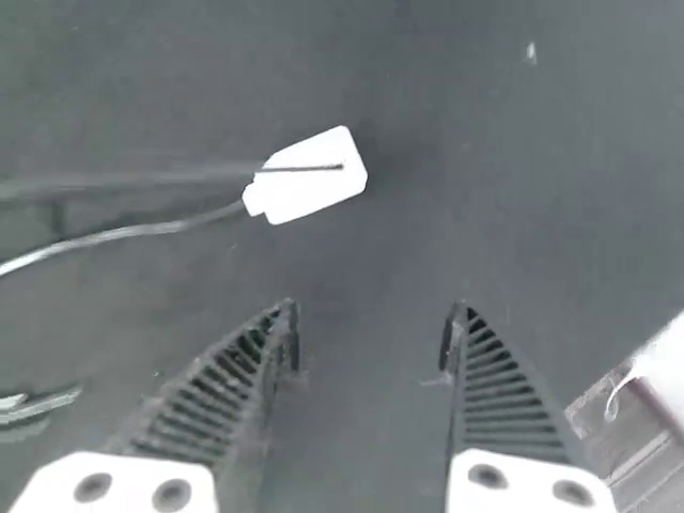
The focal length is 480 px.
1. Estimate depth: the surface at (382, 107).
~24.9 centimetres
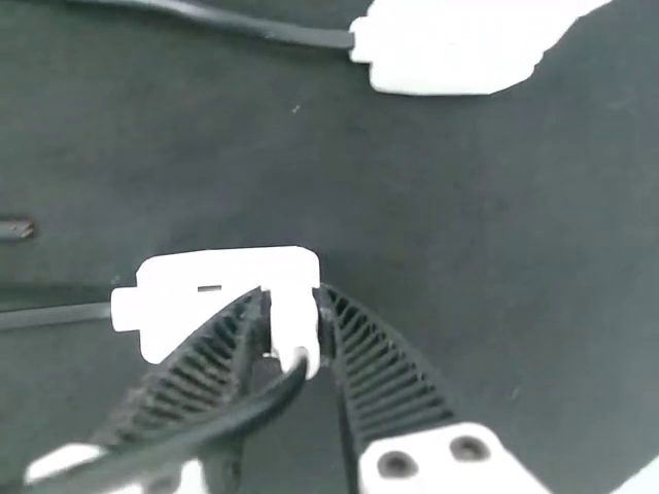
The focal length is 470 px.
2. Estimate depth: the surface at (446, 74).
~15.2 centimetres
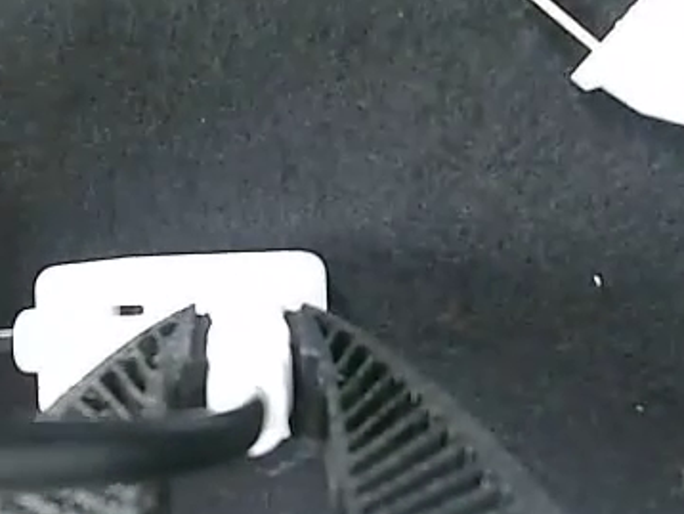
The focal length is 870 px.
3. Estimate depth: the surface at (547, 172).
~14.5 centimetres
